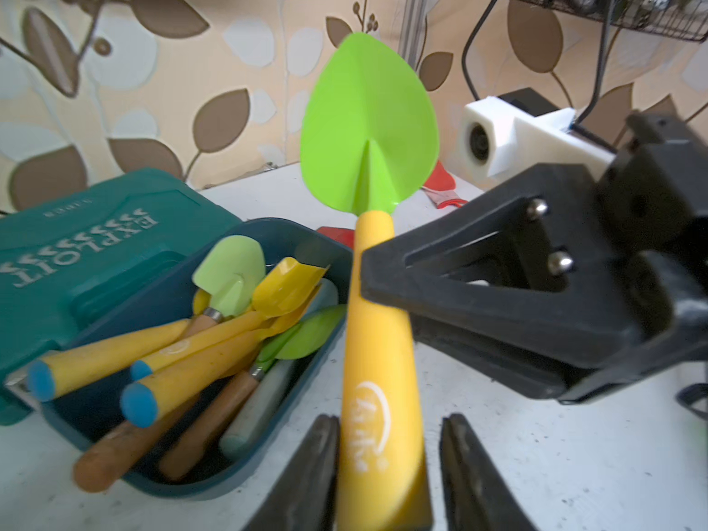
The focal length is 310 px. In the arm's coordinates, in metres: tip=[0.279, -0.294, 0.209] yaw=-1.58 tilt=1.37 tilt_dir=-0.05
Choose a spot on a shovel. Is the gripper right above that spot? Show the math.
Shovel: at (369, 132)
Where the gripper would land: (392, 429)
Gap right in the image ≈ -0.020 m
Gap up in the image ≈ 0.120 m
Image right, in the arm's axes = (cos(yaw), sin(yaw)) = (cos(-1.58), sin(-1.58)) = (-0.009, -1.000)
Image up, in the arm's axes = (-sin(yaw), cos(yaw)) = (1.000, -0.009)
Move = gap right × image right + gap up × image up = -0.020 × (-0.009, -1.000) + 0.120 × (1.000, -0.009) = (0.120, 0.019) m
Goal = tip + move = (0.279, -0.294) + (0.120, 0.019) = (0.399, -0.275) m
Distance to move = √(0.120² + 0.019²) = 0.121 m
Lined up (within 0.02 m)? 0.121 ≥ 0.02, so no
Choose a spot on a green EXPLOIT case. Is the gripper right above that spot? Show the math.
Green EXPLOIT case: at (53, 263)
Where the gripper would land: (392, 429)
Gap right in the image ≈ -0.288 m
Gap up in the image ≈ 0.170 m
Image right, in the arm's axes = (cos(yaw), sin(yaw)) = (cos(-1.58), sin(-1.58)) = (-0.009, -1.000)
Image up, in the arm's axes = (-sin(yaw), cos(yaw)) = (1.000, -0.009)
Move = gap right × image right + gap up × image up = -0.288 × (-0.009, -1.000) + 0.170 × (1.000, -0.009) = (0.173, 0.286) m
Goal = tip + move = (0.279, -0.294) + (0.173, 0.286) = (0.452, -0.008) m
Distance to move = √(0.173² + 0.286²) = 0.334 m
Lined up (within 0.02 m)? 0.334 ≥ 0.02, so no
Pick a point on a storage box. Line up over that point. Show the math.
Storage box: at (83, 413)
Where the gripper would land: (392, 429)
Gap right in the image ≈ -0.194 m
Gap up in the image ≈ 0.062 m
Image right, in the arm's axes = (cos(yaw), sin(yaw)) = (cos(-1.58), sin(-1.58)) = (-0.009, -1.000)
Image up, in the arm's axes = (-sin(yaw), cos(yaw)) = (1.000, -0.009)
Move = gap right × image right + gap up × image up = -0.194 × (-0.009, -1.000) + 0.062 × (1.000, -0.009) = (0.064, 0.193) m
Goal = tip + move = (0.279, -0.294) + (0.064, 0.193) = (0.343, -0.101) m
Distance to move = √(0.064² + 0.193²) = 0.203 m
Lined up to begin with (within 0.02 m)? 0.203 ≥ 0.02, so no
